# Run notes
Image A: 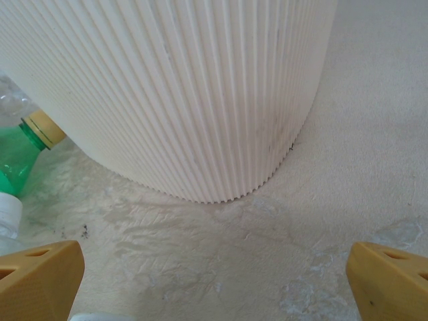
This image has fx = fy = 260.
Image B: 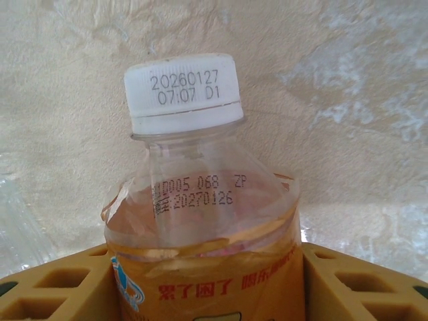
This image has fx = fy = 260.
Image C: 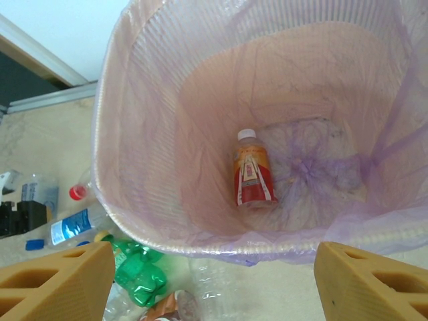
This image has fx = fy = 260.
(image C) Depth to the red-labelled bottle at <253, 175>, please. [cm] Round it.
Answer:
39
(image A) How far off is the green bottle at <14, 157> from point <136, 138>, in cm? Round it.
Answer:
13
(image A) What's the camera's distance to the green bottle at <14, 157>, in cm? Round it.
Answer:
20
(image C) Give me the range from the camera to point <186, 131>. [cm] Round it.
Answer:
32
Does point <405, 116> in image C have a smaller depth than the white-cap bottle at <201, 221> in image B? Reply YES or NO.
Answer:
NO.
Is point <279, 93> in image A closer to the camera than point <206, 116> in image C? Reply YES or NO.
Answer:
YES.
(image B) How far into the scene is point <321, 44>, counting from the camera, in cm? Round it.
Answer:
10
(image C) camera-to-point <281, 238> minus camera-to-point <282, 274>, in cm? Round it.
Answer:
-26
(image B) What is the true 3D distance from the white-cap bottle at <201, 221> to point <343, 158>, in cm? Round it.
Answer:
7
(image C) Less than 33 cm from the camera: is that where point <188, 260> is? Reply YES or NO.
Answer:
NO.
